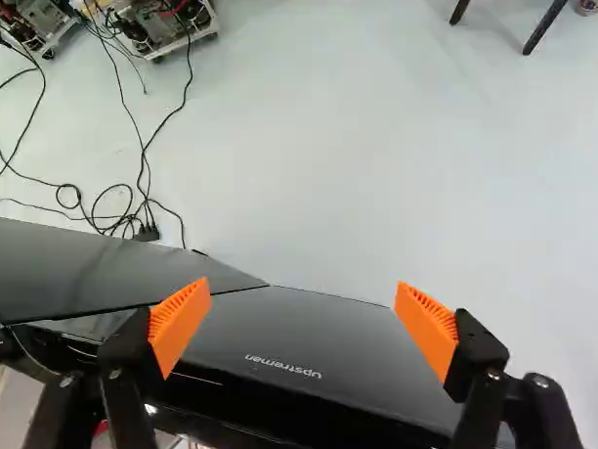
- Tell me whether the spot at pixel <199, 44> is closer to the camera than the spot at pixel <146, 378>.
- No
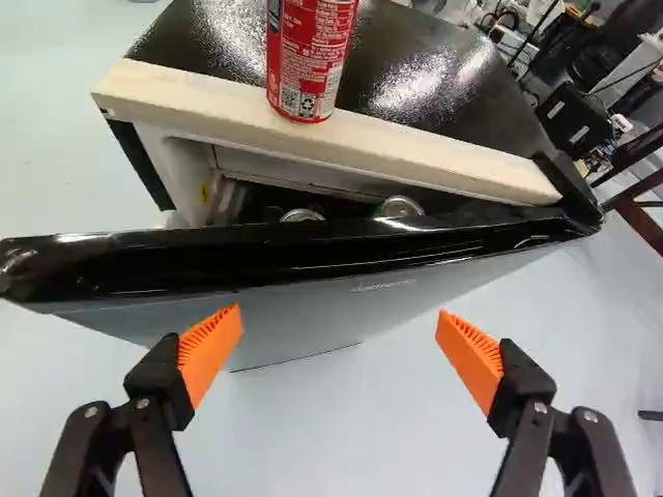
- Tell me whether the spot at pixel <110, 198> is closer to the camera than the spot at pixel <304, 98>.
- No
